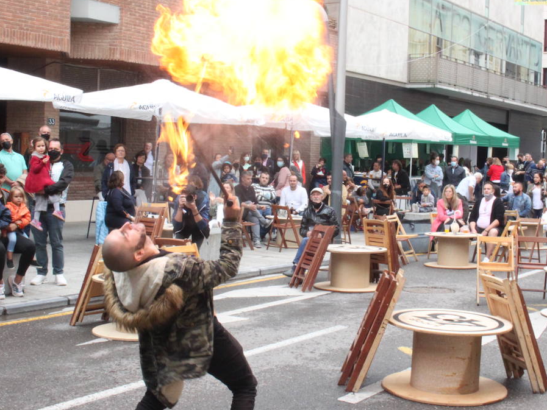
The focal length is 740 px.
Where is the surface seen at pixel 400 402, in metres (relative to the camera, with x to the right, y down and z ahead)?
(0.94, 1.47, 5.46)

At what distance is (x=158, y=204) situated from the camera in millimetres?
12688

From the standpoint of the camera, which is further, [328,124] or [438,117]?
[438,117]

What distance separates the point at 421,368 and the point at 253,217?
9.27m

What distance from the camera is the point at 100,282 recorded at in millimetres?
7521

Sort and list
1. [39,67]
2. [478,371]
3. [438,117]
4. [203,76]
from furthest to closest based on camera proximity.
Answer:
[438,117] > [39,67] > [203,76] > [478,371]

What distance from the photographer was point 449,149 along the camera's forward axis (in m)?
31.9

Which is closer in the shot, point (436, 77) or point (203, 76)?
point (203, 76)

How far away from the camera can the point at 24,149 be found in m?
15.7

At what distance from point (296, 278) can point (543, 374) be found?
4.85m

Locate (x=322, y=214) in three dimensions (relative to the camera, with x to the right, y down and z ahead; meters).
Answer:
(0.75, 0.14, 11.22)

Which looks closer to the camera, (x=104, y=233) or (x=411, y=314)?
(x=411, y=314)

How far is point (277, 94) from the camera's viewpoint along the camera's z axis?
512 inches

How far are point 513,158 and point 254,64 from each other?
89.5 ft

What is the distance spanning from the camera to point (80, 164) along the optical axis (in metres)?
17.3

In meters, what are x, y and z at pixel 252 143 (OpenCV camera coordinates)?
(-0.61, -1.78, 21.34)

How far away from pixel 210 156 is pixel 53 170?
9.05 meters

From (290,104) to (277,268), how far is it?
11.6ft

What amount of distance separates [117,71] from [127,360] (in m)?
12.4

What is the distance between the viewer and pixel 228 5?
41.6 ft

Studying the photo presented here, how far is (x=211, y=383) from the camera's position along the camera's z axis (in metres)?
5.91

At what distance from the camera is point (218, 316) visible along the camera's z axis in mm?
8234

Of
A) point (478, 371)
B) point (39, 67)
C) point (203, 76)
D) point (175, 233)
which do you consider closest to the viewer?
point (478, 371)
